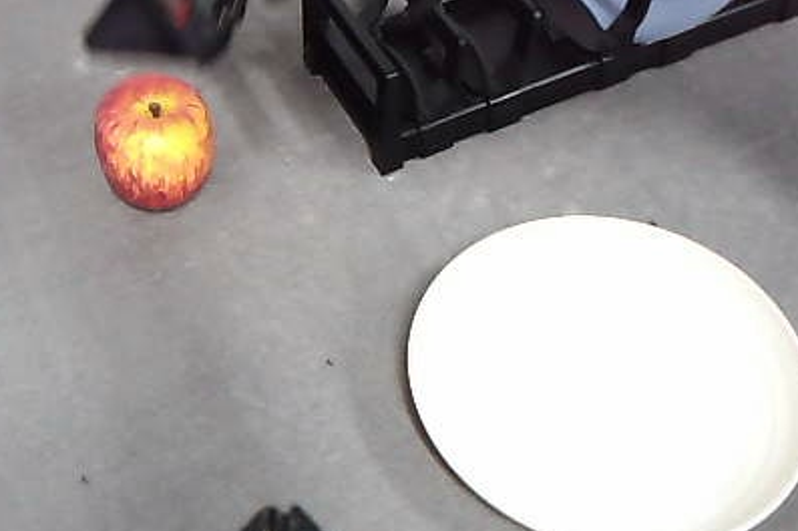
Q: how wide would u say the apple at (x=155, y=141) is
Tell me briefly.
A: Somewhere near 2.7 inches.
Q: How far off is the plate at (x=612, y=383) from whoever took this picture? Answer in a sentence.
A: Its depth is about 18.9 inches.
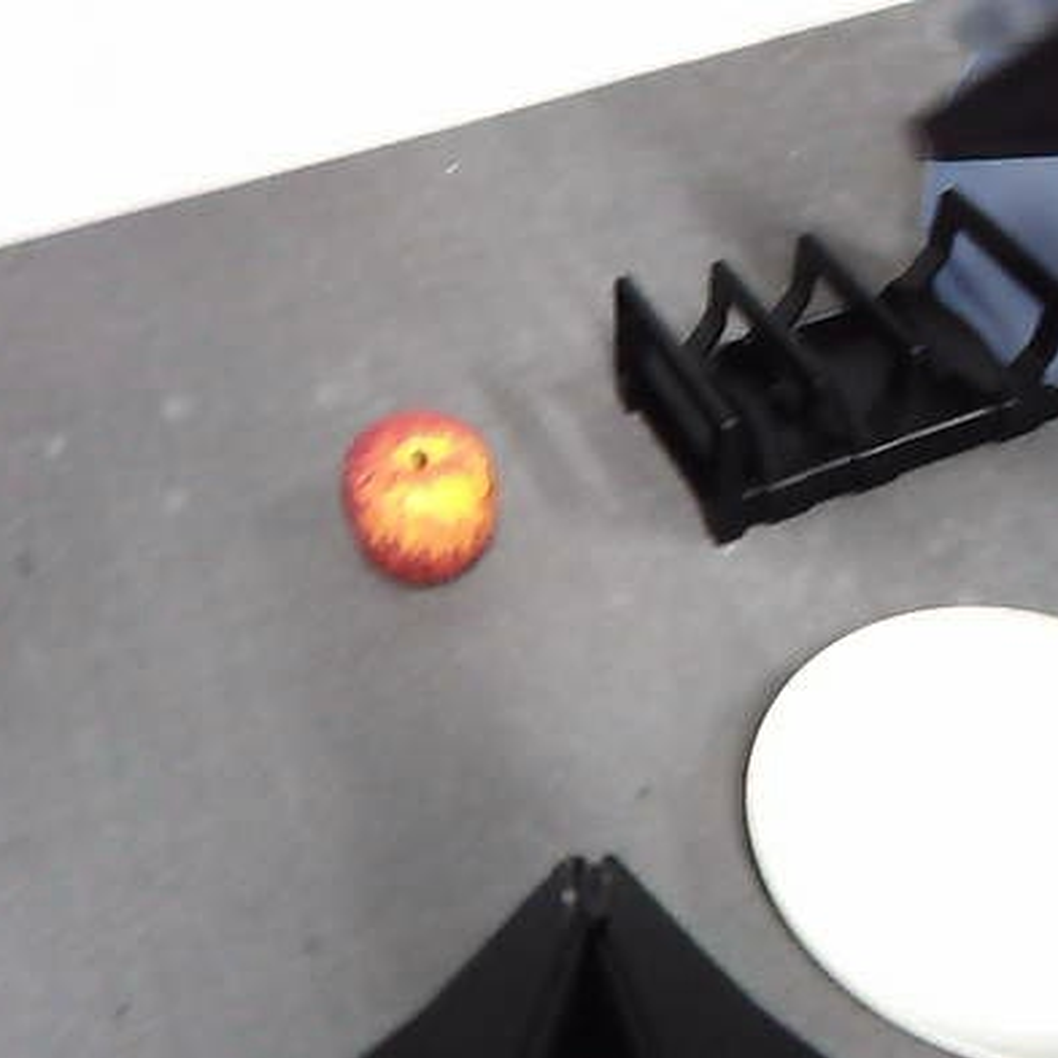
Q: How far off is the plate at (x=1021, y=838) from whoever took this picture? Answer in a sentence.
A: Its depth is about 18.9 inches.
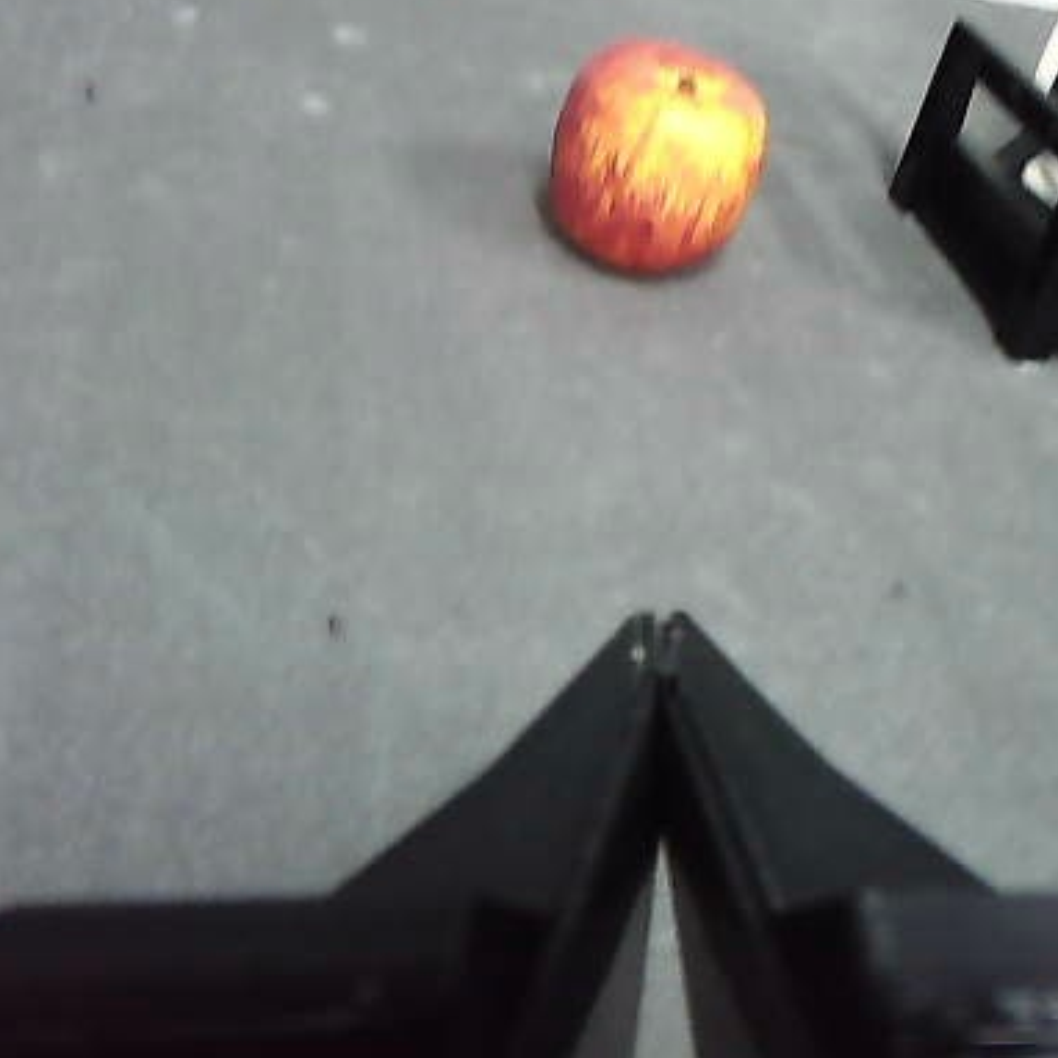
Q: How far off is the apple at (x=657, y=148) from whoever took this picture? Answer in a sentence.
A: Its depth is about 15.5 inches.
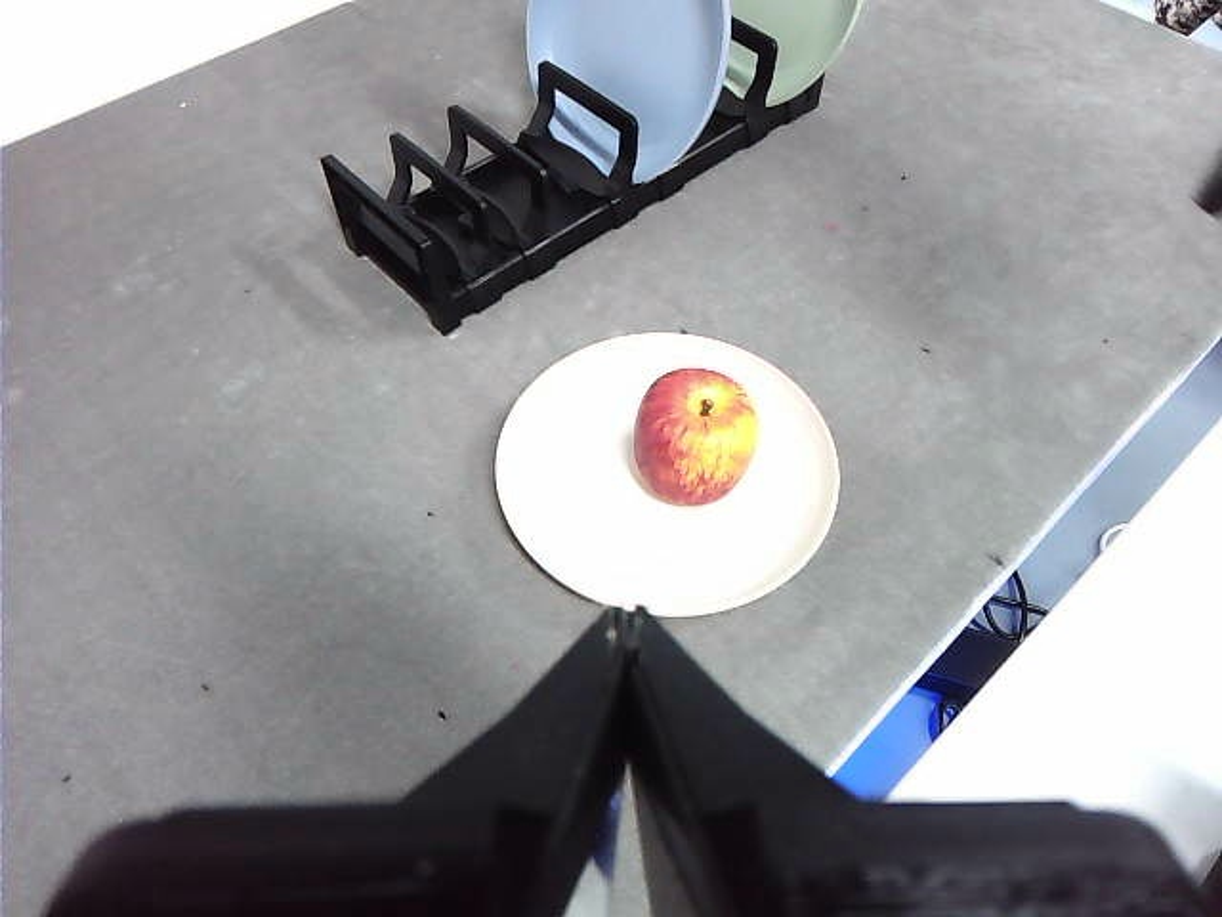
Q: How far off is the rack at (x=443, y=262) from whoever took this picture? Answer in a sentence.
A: Its depth is about 22.2 inches.
